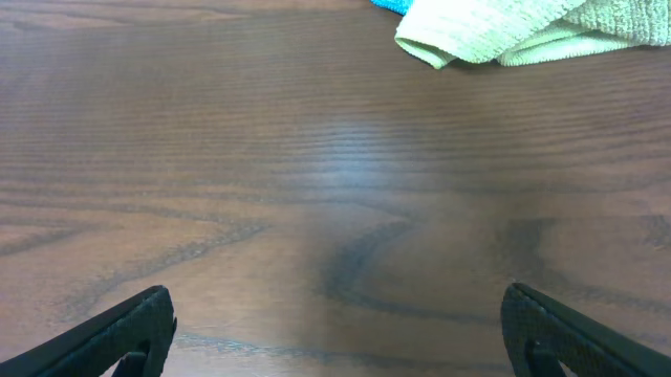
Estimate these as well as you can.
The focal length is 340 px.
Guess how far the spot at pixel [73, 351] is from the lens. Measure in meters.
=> 0.061
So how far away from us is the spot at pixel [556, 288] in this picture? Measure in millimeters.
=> 169
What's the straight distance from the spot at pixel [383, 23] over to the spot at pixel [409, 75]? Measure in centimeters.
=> 5.6
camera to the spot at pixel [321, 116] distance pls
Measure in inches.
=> 8.9
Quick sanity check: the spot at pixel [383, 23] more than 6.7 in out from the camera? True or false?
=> true
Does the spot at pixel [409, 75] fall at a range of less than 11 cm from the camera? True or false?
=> false
